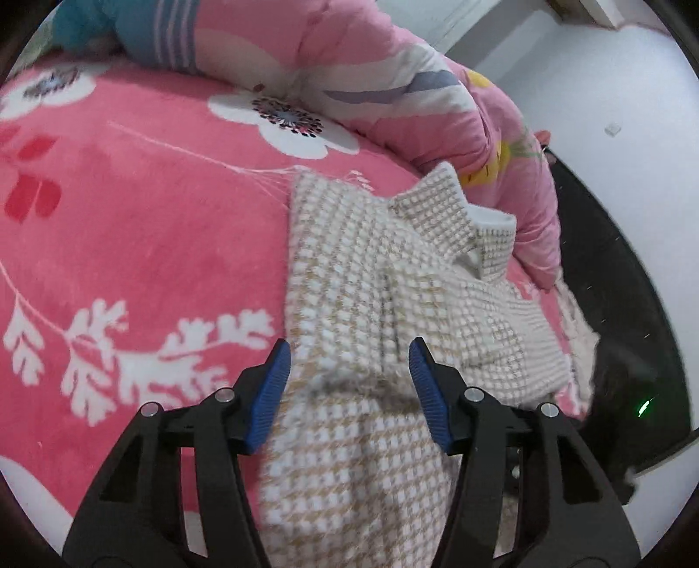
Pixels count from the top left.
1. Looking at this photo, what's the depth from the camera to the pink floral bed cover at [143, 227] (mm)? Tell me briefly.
About 142 mm.
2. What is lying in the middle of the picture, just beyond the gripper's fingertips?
It is a checked garment with a collar, in cream and grey-brown.
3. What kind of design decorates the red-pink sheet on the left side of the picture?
White flowers and leafy sprigs
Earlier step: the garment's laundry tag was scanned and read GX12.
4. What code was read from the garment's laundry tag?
The laundry tag read GX12.
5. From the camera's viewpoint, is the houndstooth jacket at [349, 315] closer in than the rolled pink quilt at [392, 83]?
yes
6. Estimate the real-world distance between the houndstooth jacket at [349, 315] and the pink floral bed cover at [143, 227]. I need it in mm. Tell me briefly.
Roughly 155 mm.
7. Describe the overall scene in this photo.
A gripper with blue-padded fingers reaches toward a piece of clothing spread out on a bed. Bunched-up colourful bedding lies further back, and a pale wall is visible on the right.
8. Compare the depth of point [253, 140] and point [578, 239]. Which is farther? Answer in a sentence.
Point [578, 239] is farther.
